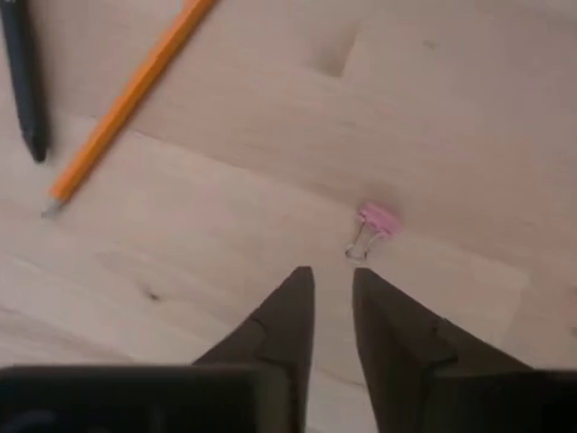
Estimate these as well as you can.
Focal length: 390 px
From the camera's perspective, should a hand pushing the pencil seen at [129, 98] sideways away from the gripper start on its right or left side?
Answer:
right
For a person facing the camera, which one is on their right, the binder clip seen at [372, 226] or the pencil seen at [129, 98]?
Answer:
the pencil
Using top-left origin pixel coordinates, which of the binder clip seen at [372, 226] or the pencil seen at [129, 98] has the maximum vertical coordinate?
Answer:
the binder clip
